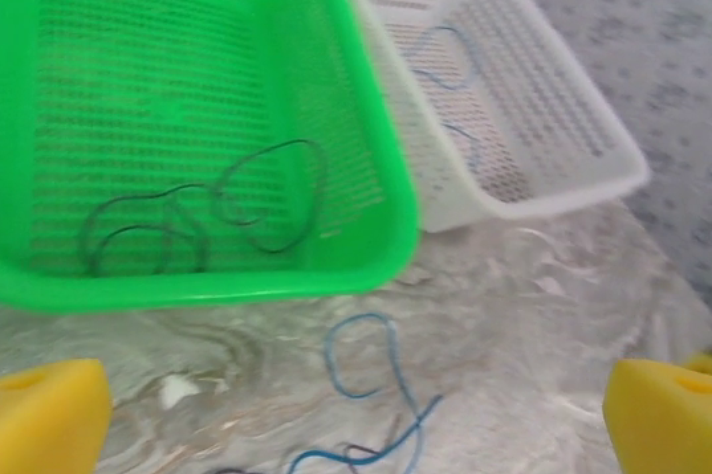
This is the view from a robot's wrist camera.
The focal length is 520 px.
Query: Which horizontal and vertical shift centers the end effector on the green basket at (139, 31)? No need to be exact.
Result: 0.18 m left and 0.01 m up
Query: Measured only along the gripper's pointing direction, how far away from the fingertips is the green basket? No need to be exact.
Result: 0.38 m
